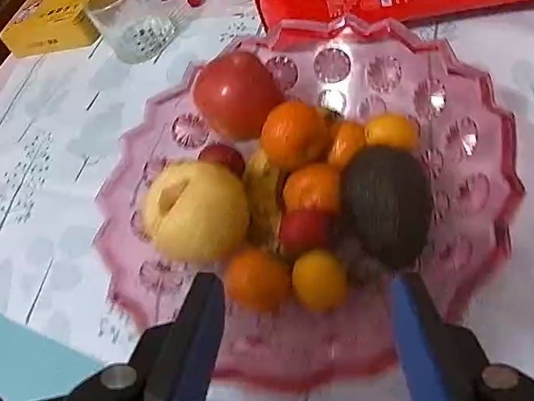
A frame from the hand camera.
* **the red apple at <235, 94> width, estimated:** 6 cm
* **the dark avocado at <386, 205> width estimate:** 6 cm
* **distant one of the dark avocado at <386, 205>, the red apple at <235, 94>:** the red apple
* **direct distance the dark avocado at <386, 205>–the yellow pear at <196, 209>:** 11 cm
